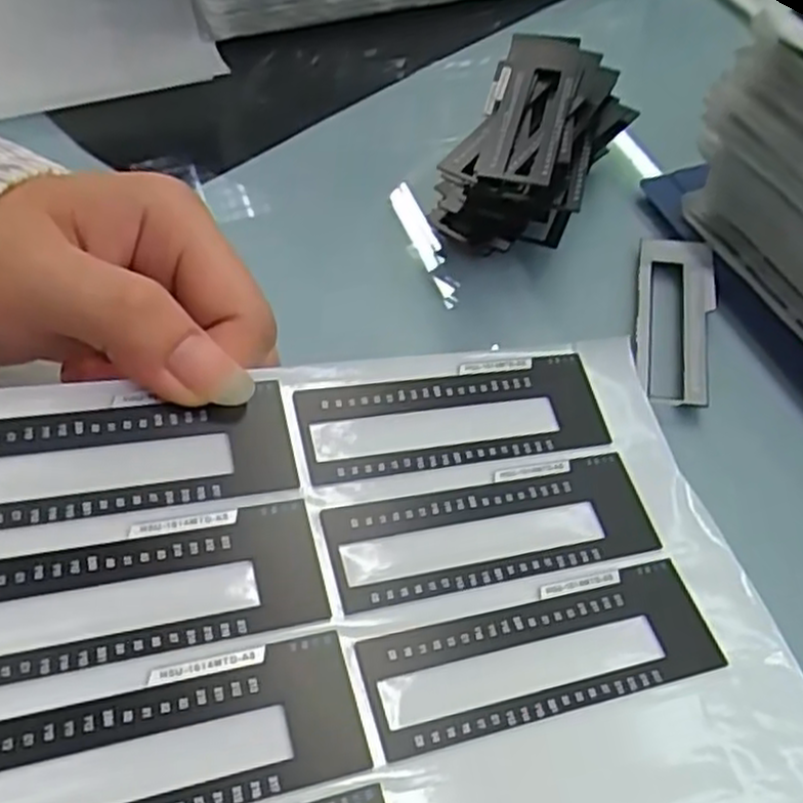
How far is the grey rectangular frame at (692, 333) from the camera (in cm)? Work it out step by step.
Endpoints: (677, 240), (670, 405)
True size ≈ 6.3 cm
Size in pixels = sqrt((677 - 670)^2 + (405 - 240)^2) = 165 px
Focal length ≈ 810 px
Distance = focal length * true size / size in pixels = 810 * 6.3 / 165 = 30.9 cm
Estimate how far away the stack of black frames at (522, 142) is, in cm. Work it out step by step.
Endpoints: (579, 38), (460, 241)
True size ≈ 9.6 cm
Size in pixels = sqrt((579 - 460)^2 + (241 - 38)^2) = 235 px
Distance = focal length * true size / size in pixels = 810 * 9.6 / 235 = 33.1 cm
